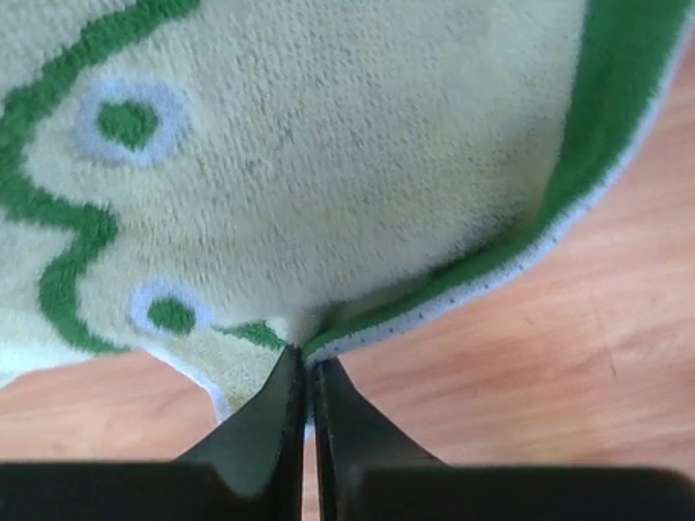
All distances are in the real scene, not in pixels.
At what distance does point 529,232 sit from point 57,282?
0.338ft

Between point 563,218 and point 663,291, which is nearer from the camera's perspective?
point 563,218

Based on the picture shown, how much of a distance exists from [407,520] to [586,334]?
0.149 meters

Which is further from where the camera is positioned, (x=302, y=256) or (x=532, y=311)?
(x=532, y=311)

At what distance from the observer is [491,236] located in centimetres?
12.5

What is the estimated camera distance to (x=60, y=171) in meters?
0.109

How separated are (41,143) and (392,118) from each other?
64mm

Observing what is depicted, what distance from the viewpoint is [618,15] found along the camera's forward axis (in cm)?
9.5

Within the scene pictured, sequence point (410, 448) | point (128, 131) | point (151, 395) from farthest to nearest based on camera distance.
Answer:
point (151, 395)
point (128, 131)
point (410, 448)

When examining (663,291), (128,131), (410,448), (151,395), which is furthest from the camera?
(151,395)

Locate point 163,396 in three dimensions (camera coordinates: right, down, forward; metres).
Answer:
(-0.061, 0.045, 0.192)

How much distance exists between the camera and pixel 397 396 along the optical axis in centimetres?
19.4

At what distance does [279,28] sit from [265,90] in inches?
0.43

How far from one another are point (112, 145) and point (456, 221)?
0.223 ft

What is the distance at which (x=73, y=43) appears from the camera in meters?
0.093

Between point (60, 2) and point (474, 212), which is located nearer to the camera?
point (60, 2)

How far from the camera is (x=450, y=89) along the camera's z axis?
10.3cm

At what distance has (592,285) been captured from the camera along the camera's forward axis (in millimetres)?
149

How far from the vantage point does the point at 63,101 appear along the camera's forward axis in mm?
100

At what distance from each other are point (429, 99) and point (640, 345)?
4.30 inches

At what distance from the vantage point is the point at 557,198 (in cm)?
11.9

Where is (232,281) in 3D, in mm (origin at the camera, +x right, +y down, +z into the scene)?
(-25, 5, 128)

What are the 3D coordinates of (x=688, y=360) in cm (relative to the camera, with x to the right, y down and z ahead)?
(10.0, 3.0, 17.8)
